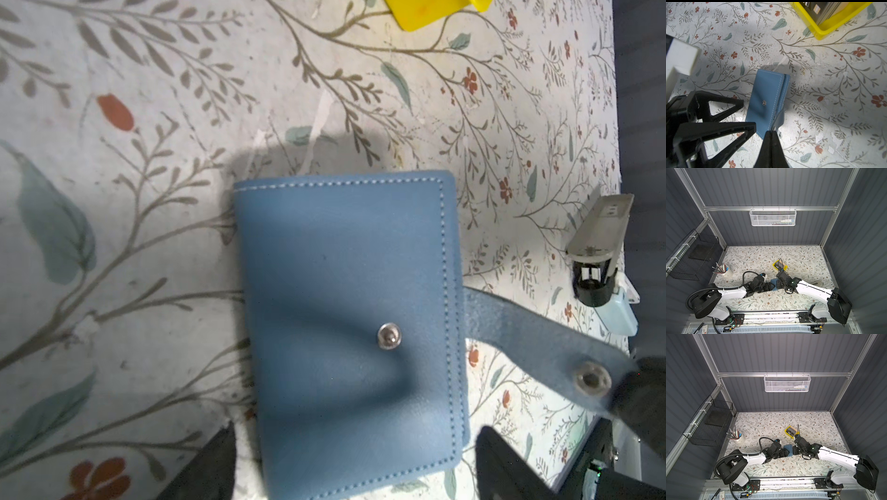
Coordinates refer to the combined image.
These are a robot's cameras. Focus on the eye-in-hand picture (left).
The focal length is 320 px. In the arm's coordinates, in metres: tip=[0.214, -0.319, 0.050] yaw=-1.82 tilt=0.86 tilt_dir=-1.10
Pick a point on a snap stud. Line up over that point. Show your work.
Snap stud: pixel (389, 335)
Where the gripper would land: (343, 439)
Gap right in the image ~ 0.011 m
Gap up in the image ~ 0.030 m
Image right, in the arm's axes = (cos(yaw), sin(yaw)) = (cos(-1.82), sin(-1.82)) = (-0.247, -0.969)
Image up, in the arm's axes = (-sin(yaw), cos(yaw)) = (0.969, -0.247)
Move = gap right * image right + gap up * image up = 0.011 * (-0.247, -0.969) + 0.030 * (0.969, -0.247) = (0.026, -0.018) m
New position = tip + move = (0.214, -0.319) + (0.026, -0.018) = (0.240, -0.337) m
Distance to move = sqrt(0.026**2 + (-0.018)**2) = 0.032 m
Lined up already (within 0.02 m)? 0.032 >= 0.02, so no
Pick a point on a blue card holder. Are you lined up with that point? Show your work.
Blue card holder: pixel (352, 323)
Where the gripper would land: (343, 439)
Gap right in the image ~ 0.001 m
Gap up in the image ~ 0.033 m
Image right, in the arm's axes = (cos(yaw), sin(yaw)) = (cos(-1.82), sin(-1.82)) = (-0.247, -0.969)
Image up, in the arm's axes = (-sin(yaw), cos(yaw)) = (0.969, -0.247)
Move = gap right * image right + gap up * image up = 0.001 * (-0.247, -0.969) + 0.033 * (0.969, -0.247) = (0.032, -0.009) m
New position = tip + move = (0.214, -0.319) + (0.032, -0.009) = (0.246, -0.328) m
Distance to move = sqrt(0.032**2 + (-0.009)**2) = 0.033 m
Lined up (within 0.02 m)? 0.033 >= 0.02, so no
